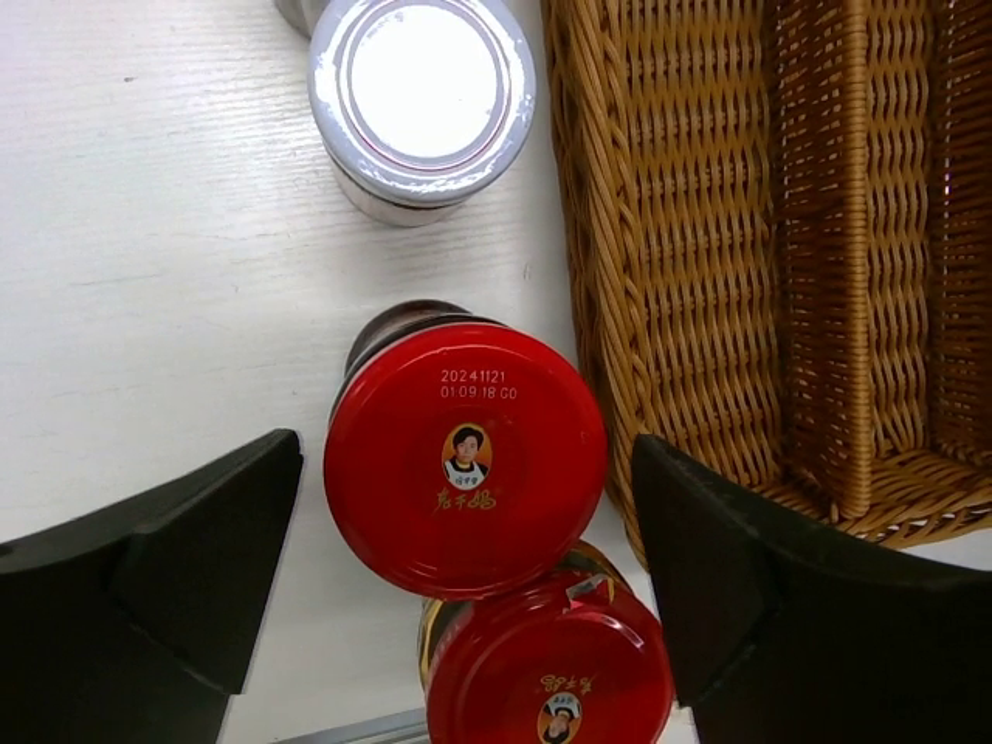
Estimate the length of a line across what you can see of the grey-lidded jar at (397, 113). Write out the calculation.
Actual span ≈ 5.8 cm
Edge pixels: (313, 113), (533, 113)
Span in the image = 533 − 313 = 220 px
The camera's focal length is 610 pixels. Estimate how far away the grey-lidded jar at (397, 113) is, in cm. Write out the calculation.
Distance from the camera = focal length × actual span ÷ span in the image = 610 × 5.8 ÷ 220 = 16.1 cm
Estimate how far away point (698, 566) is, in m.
0.101
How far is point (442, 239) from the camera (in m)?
0.260
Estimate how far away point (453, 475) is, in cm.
13.5
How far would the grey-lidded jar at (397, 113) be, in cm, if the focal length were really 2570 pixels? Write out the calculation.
Distance from the camera = focal length × actual span ÷ span in the image = 2570 × 5.8 ÷ 220 = 67.8 cm
